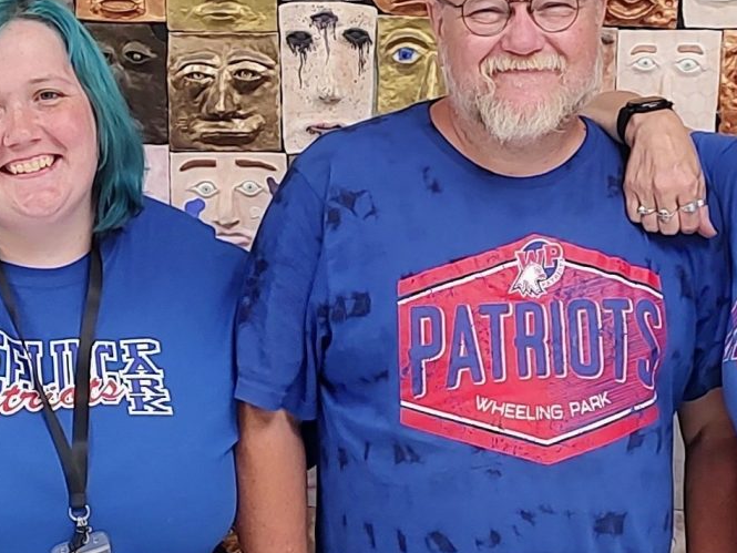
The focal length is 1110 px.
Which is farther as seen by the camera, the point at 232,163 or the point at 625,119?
the point at 232,163

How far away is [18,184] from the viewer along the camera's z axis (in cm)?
131

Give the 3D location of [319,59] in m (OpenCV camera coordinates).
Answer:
(-0.08, -0.36, 1.85)

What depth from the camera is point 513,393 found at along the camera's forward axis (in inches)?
52.2

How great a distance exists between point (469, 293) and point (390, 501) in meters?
0.27

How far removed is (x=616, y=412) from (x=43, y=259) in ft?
2.36

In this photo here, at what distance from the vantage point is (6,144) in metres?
1.31

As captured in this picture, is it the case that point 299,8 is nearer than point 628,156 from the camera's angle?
No

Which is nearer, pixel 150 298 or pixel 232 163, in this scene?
pixel 150 298

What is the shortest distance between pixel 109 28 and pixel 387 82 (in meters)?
0.47

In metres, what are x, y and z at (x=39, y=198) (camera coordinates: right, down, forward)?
(-0.38, -0.09, 1.31)

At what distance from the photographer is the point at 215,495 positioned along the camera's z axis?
4.54 ft

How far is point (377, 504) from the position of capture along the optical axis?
1363 mm

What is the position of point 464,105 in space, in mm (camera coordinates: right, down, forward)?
(117, -207, 1340)

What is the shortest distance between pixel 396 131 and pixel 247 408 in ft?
1.29

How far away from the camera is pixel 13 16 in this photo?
1350 mm

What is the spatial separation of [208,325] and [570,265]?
453 millimetres

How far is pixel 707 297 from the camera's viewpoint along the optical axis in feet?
4.66

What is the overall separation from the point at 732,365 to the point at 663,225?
0.19 meters

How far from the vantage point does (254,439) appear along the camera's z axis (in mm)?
1417

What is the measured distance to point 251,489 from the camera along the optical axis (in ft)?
4.69
